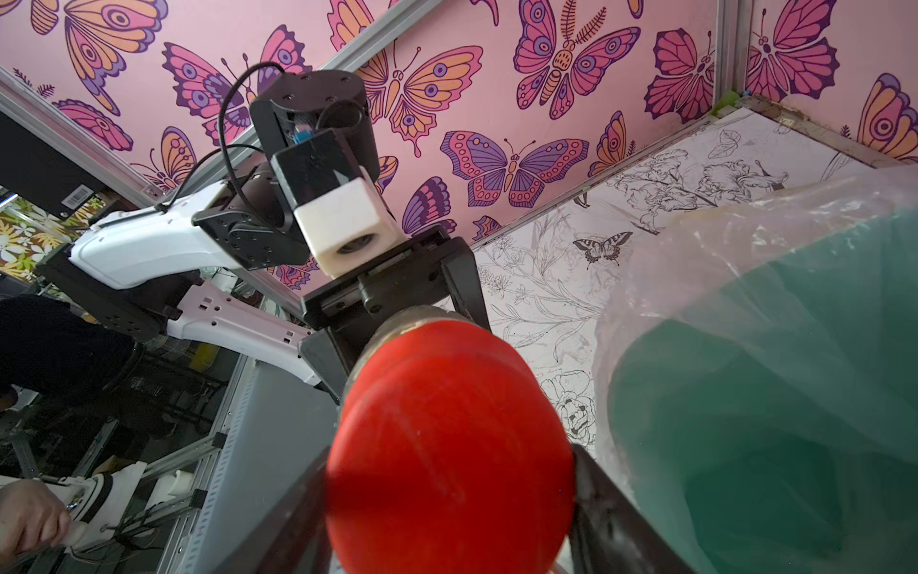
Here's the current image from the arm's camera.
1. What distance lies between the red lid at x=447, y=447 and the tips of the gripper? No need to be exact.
About 1 inch.
